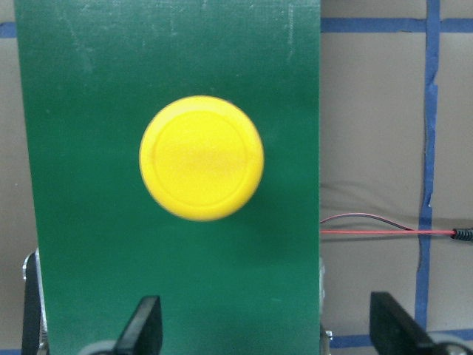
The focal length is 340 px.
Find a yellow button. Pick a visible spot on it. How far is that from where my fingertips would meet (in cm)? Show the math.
Where the fingertips would meet: pixel (263, 301), depth: about 16.0 cm
Yellow button: pixel (202, 155), depth: about 13.8 cm
Forward = object depth - fingertip depth = 13.8 - 16.0 = -2.2 cm
Right of the fingertips: about -2.6 cm
Down from the fingertips: about -6.6 cm
Straight-line distance = sqrt(forward^2 + right^2 + down^2) = sqrt((-2.2)^2 + (-2.6)^2 + (-6.6)^2) = 7.4 cm
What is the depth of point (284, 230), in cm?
18.3
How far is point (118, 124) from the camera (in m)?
0.175
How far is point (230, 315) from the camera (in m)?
0.189
